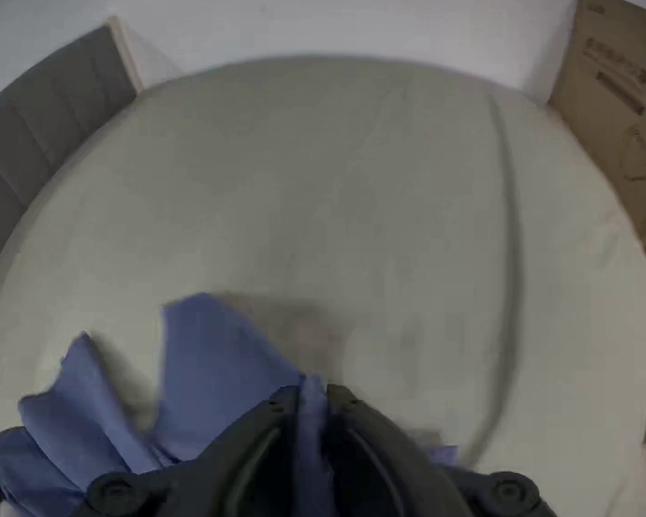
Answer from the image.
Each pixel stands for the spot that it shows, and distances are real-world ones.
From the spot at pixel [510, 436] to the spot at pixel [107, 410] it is 32.7 centimeters.
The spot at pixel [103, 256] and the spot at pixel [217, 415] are 25.7 centimeters apart.
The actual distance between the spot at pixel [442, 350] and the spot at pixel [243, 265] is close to 18.2 centimeters.
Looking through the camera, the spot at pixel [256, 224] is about 25.3 centimeters away.
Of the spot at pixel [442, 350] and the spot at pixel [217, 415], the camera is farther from the spot at pixel [442, 350].
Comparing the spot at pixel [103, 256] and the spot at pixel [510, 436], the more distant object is the spot at pixel [103, 256].
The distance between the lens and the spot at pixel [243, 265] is 22.7 centimeters.
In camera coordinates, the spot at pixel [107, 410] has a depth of 14.0 centimeters.
